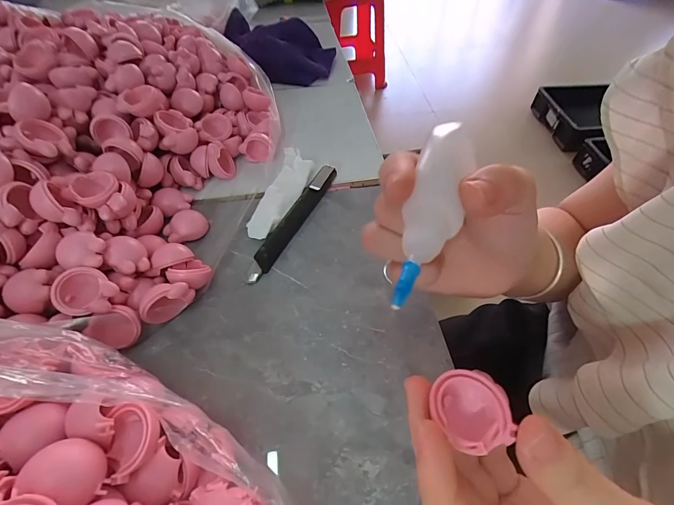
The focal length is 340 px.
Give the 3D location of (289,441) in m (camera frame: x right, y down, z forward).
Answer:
(-0.026, 0.106, 0.188)

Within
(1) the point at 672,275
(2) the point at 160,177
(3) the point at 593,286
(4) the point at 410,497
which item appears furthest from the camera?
(2) the point at 160,177

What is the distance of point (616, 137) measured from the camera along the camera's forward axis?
245 mm

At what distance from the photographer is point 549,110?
172.0 cm

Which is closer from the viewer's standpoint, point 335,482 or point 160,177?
point 335,482

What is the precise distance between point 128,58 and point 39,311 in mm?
225

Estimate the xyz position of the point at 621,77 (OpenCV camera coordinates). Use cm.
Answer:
(19.5, -12.0, 23.0)

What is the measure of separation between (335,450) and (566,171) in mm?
1870

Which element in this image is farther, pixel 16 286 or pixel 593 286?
pixel 593 286

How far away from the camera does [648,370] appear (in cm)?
18.5

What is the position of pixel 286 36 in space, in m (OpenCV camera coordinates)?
(-0.063, -0.270, 0.418)

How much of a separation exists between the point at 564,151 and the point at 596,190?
62.01 inches

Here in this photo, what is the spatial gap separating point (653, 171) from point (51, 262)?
0.409 meters

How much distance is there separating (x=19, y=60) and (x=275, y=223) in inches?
9.72

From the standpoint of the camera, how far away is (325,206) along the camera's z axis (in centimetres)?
30.0

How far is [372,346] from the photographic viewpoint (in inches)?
8.76

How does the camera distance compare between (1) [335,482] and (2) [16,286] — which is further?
(2) [16,286]

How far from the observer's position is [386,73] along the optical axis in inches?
82.97

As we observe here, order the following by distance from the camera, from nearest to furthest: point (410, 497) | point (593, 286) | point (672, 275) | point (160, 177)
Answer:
point (410, 497), point (672, 275), point (593, 286), point (160, 177)

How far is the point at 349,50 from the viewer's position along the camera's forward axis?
2351mm

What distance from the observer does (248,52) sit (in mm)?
400

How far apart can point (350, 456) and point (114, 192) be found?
0.231 m

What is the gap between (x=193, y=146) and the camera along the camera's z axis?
0.991 ft
